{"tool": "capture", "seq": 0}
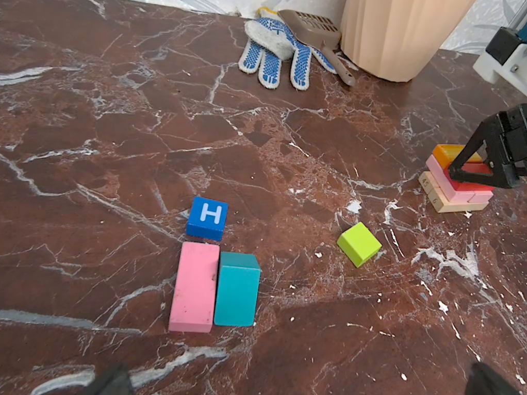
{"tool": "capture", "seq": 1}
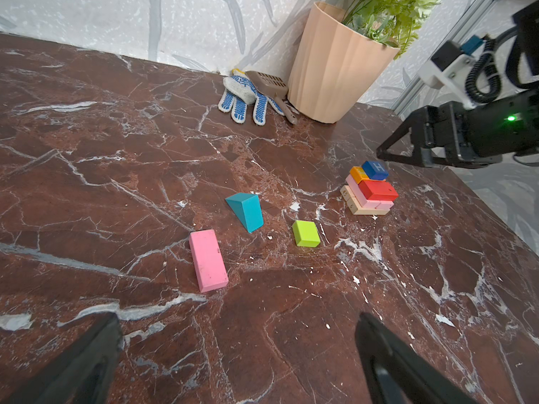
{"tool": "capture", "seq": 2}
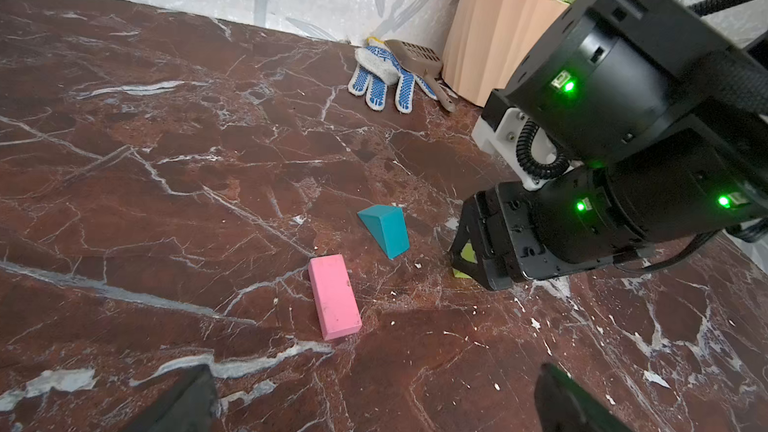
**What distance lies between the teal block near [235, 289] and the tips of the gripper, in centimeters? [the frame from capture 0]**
17.5 centimeters

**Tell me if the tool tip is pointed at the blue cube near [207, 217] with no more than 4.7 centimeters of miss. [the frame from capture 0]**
no

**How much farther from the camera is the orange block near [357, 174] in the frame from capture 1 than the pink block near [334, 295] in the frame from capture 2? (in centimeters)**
15.0 centimeters

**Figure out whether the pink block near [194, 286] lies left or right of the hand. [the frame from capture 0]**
left

